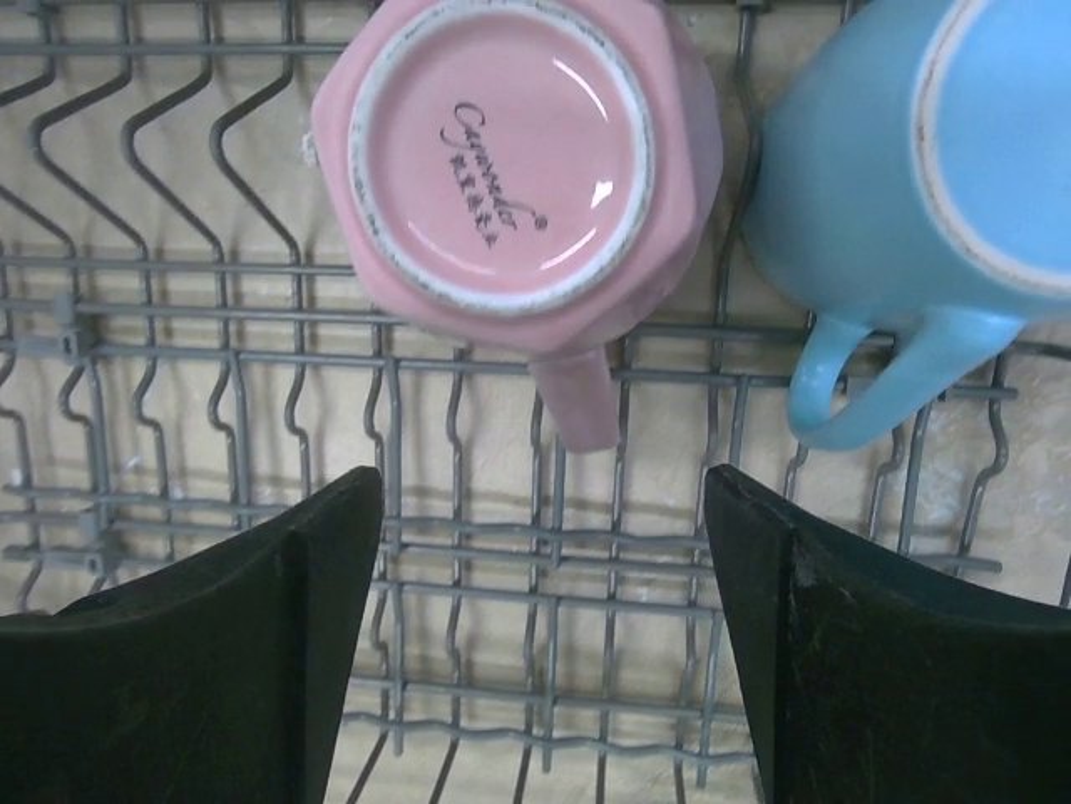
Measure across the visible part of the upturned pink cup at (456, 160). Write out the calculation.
True size ≈ 6.7 cm
Edges: (313, 101), (692, 257)
Size in the image = sqrt((692 - 313)^2 + (257 - 101)^2) = 410 px
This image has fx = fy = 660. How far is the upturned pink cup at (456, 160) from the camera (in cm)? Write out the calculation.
Depth = focal length * true size / size in the image = 660 * 6.7 / 410 = 10.8 cm
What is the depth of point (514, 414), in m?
0.233
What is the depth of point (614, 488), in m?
0.234
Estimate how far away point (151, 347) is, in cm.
24.2
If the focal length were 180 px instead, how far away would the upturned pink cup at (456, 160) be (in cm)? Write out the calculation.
Depth = focal length * true size / size in the image = 180 * 6.7 / 410 = 2.9 cm
